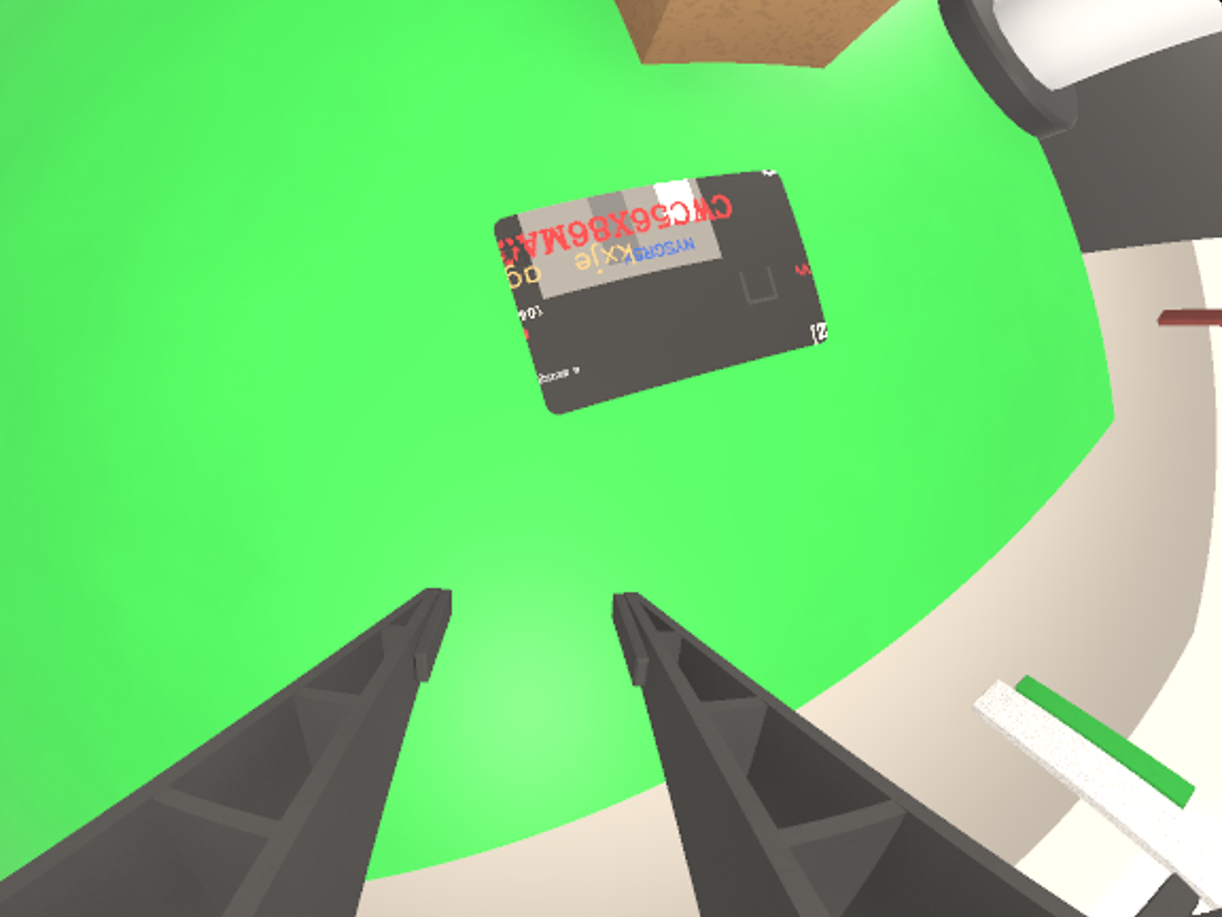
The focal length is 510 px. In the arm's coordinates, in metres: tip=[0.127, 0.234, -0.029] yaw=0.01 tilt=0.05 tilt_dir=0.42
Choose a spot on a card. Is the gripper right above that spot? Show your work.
Card: at (658, 285)
Going straight down, the gripper lands at: (528, 564)
Gap right in the image ≈ 0.032 m
Gap up in the image ≈ 0.076 m
Image right, in the arm's axes = (cos(yaw), sin(yaw)) = (cos(0.01), sin(0.01)) = (1.000, 0.010)
Image up, in the arm's axes = (-sin(yaw), cos(yaw)) = (-0.010, 1.000)
Move = gap right * image right + gap up * image up = 0.032 * (1.000, 0.010) + 0.076 * (-0.010, 1.000) = (0.031, 0.076) m
New position = tip + move = (0.127, 0.234) + (0.031, 0.076) = (0.158, 0.310) m
Distance to move = sqrt(0.031^2 + 0.076^2) = 0.082 m
Lined up (within 0.02 m)? 0.082 >= 0.02, so no
